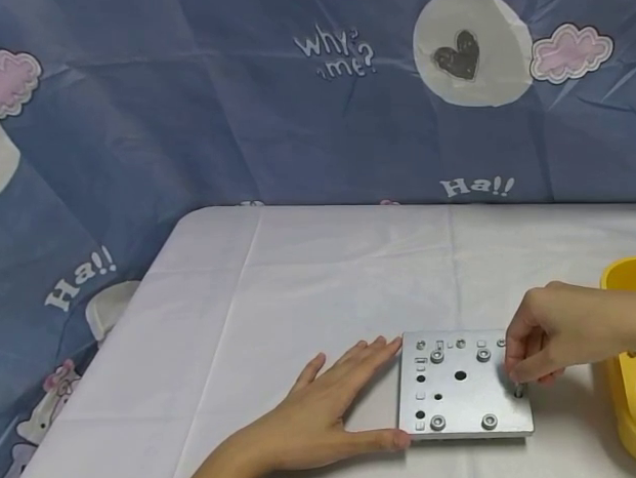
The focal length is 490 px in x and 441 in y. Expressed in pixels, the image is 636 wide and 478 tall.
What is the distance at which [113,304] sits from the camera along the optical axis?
2.322 ft

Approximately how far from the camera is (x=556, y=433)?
1.324 ft

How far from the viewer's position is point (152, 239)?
752 millimetres

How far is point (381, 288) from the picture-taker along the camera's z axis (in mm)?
593

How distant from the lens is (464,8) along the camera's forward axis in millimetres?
459

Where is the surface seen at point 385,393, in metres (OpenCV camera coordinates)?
(0.065, 0.170, 0.472)

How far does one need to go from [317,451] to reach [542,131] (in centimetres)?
43.8

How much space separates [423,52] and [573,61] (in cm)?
15.3

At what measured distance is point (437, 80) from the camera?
524 millimetres

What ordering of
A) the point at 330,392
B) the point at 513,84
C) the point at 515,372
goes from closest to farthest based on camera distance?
the point at 515,372, the point at 330,392, the point at 513,84

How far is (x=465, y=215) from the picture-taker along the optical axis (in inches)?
26.38

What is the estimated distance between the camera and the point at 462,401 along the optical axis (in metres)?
0.41

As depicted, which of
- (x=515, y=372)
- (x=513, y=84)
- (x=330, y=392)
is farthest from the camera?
(x=513, y=84)

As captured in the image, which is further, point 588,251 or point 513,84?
point 588,251

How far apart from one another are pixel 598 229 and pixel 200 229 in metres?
0.54

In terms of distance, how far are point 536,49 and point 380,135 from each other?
0.690 ft

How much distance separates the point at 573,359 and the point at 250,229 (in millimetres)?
492

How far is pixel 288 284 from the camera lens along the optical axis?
2.056 feet

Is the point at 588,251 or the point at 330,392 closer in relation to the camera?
the point at 330,392

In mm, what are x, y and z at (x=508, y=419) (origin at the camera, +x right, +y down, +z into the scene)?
(161, 173, 386)

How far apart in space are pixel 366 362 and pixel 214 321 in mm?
208

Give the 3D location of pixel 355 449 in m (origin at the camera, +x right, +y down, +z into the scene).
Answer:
(0.030, 0.197, 0.402)
